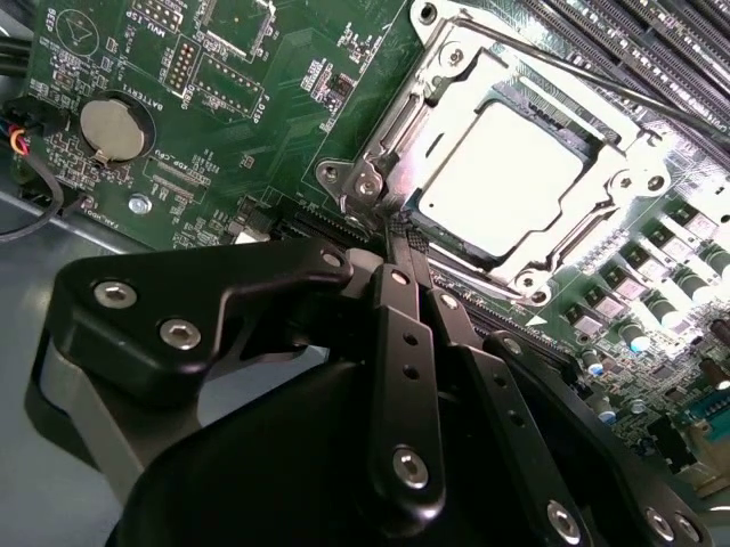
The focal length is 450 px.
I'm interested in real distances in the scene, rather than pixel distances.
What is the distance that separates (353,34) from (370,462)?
0.116m

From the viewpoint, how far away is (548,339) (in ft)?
0.620

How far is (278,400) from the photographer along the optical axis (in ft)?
0.250

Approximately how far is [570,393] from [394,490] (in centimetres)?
6.4

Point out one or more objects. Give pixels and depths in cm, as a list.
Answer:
- coin battery [111, 125]: 14.0 cm
- silvery cpu cover [446, 104]: 13.3 cm
- thin metal lever rod [572, 70]: 13.2 cm

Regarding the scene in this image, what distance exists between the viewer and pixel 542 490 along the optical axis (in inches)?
2.71

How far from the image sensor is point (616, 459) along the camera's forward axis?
8.6 cm

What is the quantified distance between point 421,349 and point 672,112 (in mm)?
111

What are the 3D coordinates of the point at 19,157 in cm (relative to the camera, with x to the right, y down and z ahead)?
(-11.8, -3.9, 15.4)

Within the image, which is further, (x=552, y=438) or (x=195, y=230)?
(x=195, y=230)

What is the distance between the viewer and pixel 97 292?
7.2 centimetres

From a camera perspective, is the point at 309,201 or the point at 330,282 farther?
the point at 309,201

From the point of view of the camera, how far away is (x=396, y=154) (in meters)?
0.142

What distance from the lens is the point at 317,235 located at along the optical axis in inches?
6.29

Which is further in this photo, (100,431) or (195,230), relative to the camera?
(195,230)

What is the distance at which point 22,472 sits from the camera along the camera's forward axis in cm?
22.8

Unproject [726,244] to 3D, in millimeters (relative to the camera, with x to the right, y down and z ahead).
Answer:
(133, -9, 163)

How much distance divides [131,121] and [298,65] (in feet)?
0.180
